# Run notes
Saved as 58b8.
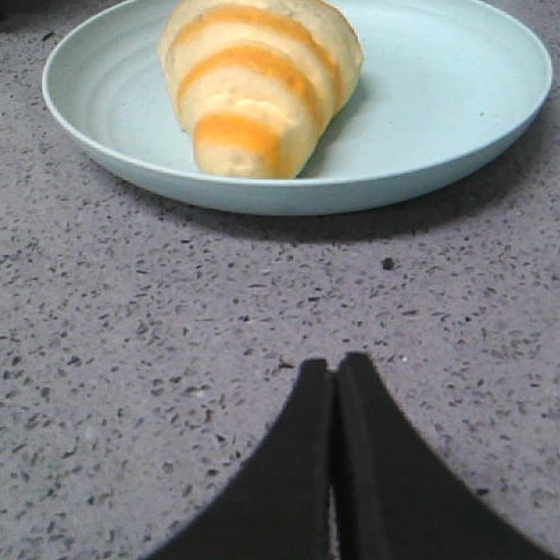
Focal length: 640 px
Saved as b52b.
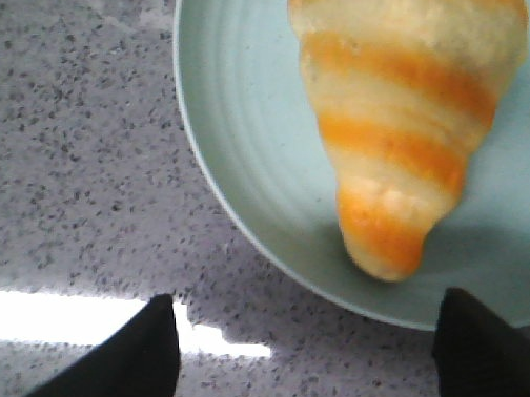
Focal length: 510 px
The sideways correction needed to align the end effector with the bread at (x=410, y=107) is 3 cm to the right.
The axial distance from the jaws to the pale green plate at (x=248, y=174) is 9 cm.
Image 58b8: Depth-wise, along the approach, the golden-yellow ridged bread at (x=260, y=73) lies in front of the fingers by 13 cm.
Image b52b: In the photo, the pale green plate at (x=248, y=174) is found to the left of the gripper.
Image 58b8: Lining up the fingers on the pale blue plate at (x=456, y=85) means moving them 5 cm to the right and 3 cm up.
